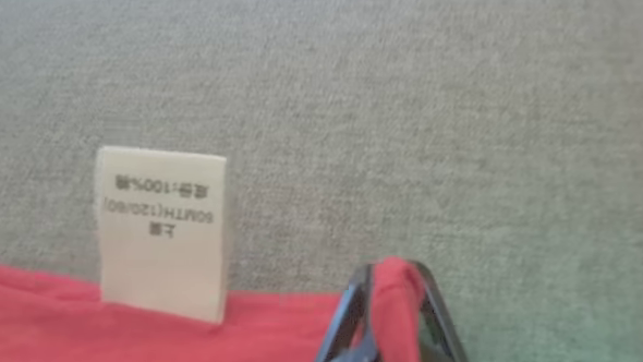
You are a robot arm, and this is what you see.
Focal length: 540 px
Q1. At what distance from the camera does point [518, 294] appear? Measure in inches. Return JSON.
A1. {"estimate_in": 4}

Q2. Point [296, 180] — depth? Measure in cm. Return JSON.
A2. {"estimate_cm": 13}

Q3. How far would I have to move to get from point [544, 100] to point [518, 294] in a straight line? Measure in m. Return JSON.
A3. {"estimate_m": 0.06}

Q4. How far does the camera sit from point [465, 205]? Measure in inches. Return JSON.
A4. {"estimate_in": 5}

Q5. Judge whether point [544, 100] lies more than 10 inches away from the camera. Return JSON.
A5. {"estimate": false}

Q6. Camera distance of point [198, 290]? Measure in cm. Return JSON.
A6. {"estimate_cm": 11}

